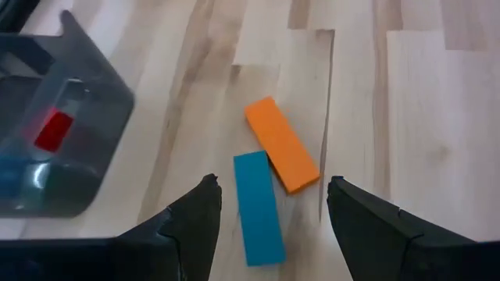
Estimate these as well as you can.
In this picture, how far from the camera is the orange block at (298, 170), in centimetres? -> 16.9
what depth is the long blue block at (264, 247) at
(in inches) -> 6.1
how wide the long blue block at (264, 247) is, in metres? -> 0.024
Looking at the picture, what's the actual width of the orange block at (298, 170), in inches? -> 0.9
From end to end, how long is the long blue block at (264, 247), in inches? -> 2.8
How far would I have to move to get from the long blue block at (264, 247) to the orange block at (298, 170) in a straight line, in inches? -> 2.1
